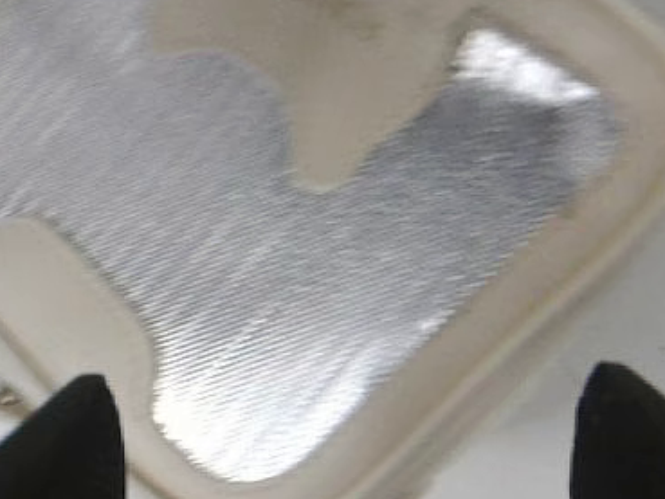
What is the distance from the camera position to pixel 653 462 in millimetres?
93

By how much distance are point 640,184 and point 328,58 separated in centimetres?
7.2

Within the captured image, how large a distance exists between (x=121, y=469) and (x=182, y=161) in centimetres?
9.8

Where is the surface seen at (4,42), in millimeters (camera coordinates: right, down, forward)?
(-82, -52, 225)

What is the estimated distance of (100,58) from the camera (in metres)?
0.216

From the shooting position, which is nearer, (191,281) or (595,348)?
(191,281)

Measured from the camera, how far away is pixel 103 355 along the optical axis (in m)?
0.206

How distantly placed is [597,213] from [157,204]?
9.8cm

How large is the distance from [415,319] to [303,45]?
68mm

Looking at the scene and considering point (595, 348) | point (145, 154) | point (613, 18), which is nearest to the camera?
point (613, 18)

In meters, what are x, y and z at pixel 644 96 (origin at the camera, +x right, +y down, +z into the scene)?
(0.061, -0.030, 0.172)

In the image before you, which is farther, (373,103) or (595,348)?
(595,348)

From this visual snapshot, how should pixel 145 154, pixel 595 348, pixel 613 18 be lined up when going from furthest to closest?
pixel 595 348
pixel 145 154
pixel 613 18

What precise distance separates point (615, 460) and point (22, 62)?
0.581 feet

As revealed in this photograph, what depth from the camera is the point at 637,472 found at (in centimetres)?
9.8

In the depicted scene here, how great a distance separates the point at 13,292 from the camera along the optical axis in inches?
8.50

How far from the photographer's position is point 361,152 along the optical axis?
188 mm

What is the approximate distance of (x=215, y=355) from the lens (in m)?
0.195

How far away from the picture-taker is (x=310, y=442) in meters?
0.181

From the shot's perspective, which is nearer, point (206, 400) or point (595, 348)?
point (206, 400)

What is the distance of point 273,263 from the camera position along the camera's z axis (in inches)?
7.54

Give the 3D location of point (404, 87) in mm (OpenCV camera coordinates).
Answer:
(15, -35, 188)
